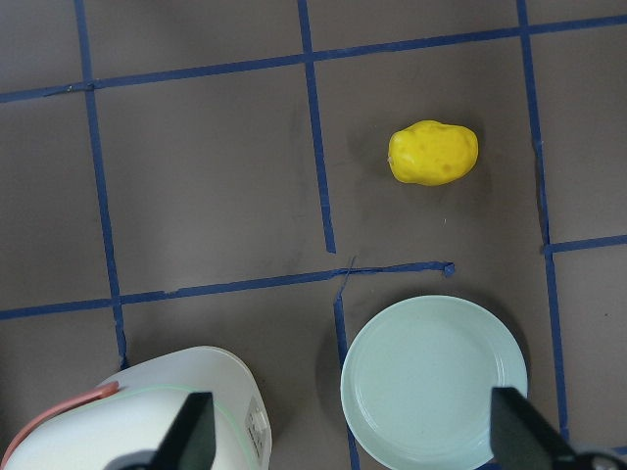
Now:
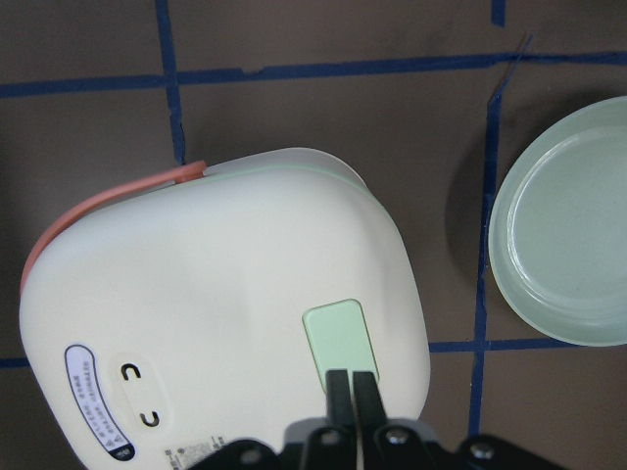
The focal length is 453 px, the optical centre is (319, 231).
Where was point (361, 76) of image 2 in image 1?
[244, 291]
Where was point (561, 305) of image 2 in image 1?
[410, 446]
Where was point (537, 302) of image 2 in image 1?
[390, 445]
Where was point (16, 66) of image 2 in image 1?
[11, 298]
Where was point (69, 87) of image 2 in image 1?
[46, 310]
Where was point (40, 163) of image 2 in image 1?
[23, 363]
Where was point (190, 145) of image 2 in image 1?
[130, 345]
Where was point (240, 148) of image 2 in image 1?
[164, 344]
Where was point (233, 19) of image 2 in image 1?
[157, 260]
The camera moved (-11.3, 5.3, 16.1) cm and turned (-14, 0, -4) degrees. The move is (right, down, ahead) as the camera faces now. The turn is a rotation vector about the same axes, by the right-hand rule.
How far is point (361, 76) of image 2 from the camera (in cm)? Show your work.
Match in image 1: (244, 291)
Lens distortion: small
With the camera's turn undone = (244, 291) rotated by (14, 0, 4) degrees = (244, 174)
Parallax in x = 244 - 361 = -117 px
Pixels from centre = 244 - 319 = -75 px
Depth = (focal length × move right - pixels from centre × move ahead) / parallax = (453 × (-11.3) - (-75) × 16.1) / (-117) = (-5118.9 - (-1207.5)) / (-117) = -3911.4 / (-117) = 33.4 cm
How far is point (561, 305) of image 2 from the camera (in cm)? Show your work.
Match in image 1: (410, 446)
Lens distortion: small
With the camera's turn undone = (410, 446) rotated by (14, 0, 4) degrees = (392, 328)
Parallax in x = 392 - 561 = -169 px
Pixels from centre = 392 - 319 = 73 px
Depth = (focal length × move right - pixels from centre × move ahead) / parallax = (453 × (-11.3) - 73 × 16.1) / (-169) = (-5118.9 - 1175.3) / (-169) = -6294.2 / (-169) = 37.2 cm
